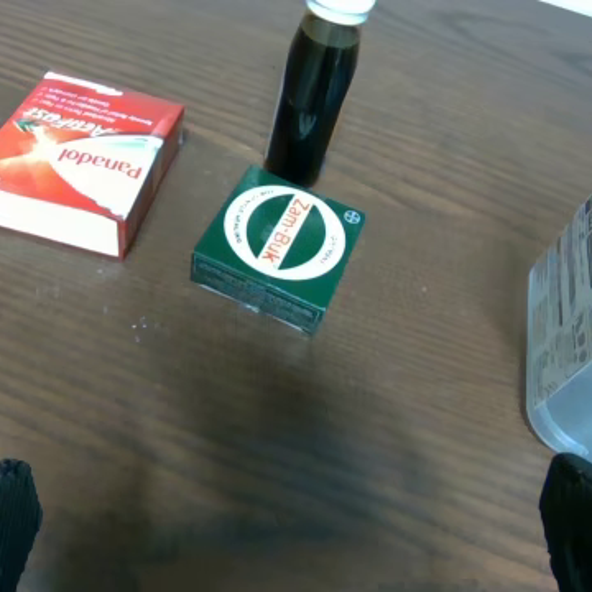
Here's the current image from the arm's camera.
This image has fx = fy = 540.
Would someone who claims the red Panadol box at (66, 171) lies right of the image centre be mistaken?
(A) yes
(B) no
(A)
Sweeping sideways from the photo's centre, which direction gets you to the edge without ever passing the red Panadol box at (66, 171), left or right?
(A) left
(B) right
(B)
